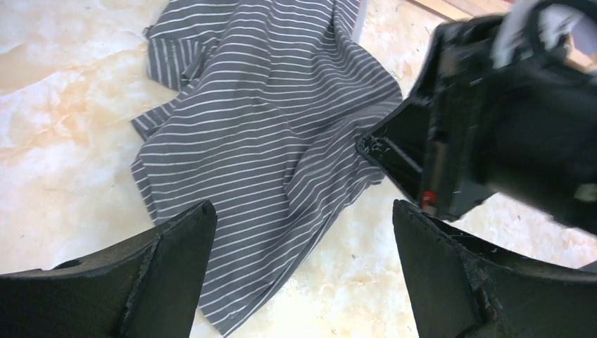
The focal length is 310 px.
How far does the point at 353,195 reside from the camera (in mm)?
243

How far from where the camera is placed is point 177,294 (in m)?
0.104

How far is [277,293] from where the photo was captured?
0.231 m

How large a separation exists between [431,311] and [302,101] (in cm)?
19.4

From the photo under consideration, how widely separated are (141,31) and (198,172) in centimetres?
11.9

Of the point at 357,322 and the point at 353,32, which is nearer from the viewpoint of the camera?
the point at 357,322

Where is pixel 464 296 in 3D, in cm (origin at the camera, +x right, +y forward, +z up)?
(4.4, 8.3, -3.5)

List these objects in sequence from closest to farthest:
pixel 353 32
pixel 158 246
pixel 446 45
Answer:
pixel 158 246 < pixel 446 45 < pixel 353 32

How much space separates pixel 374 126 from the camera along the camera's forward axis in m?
0.211

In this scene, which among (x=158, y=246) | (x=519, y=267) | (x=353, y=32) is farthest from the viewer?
(x=353, y=32)

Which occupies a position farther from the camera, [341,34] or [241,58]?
[341,34]

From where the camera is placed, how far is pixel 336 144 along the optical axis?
0.800 ft

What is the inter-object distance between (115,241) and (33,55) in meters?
0.131

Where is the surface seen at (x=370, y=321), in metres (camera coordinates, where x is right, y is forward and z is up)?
(0.058, 0.261, -0.131)

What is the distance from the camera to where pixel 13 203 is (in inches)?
6.86

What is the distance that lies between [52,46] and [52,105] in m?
0.042

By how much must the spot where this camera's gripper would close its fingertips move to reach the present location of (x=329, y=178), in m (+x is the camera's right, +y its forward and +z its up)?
(0.021, 0.089, 0.012)

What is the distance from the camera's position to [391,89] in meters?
0.259

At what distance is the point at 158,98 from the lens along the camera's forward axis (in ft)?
0.731

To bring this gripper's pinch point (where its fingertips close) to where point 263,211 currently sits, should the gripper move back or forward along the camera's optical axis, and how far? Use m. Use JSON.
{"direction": "forward", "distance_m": 0.078}

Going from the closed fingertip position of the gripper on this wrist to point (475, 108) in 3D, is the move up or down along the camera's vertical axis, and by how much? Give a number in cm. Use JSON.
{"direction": "up", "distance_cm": 4.4}

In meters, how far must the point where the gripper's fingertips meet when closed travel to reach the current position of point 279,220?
0.087

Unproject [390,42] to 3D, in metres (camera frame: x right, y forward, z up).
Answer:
(0.100, 0.350, 0.146)

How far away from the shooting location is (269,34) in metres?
0.250

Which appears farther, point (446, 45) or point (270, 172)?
point (270, 172)

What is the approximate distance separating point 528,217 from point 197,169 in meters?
0.420

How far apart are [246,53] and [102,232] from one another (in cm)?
15.3
